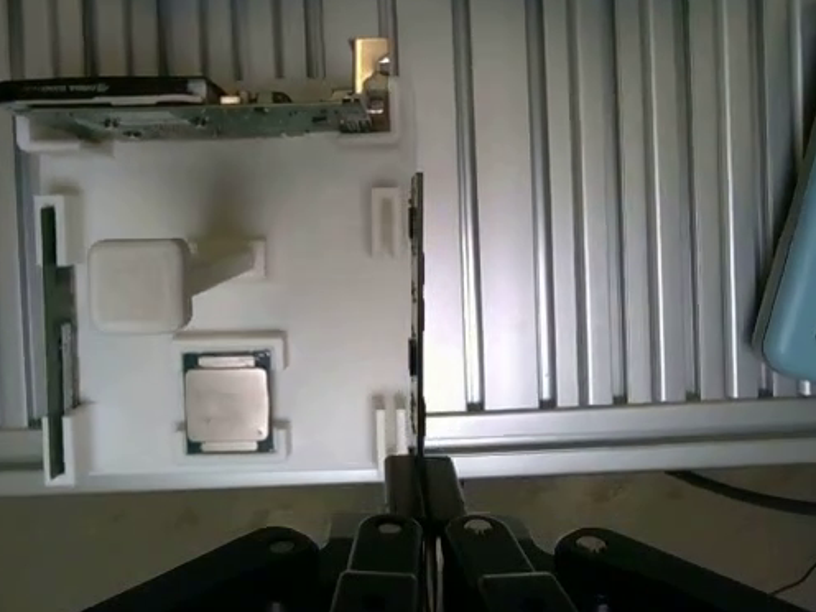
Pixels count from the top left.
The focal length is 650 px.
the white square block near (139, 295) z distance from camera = 0.19 meters.
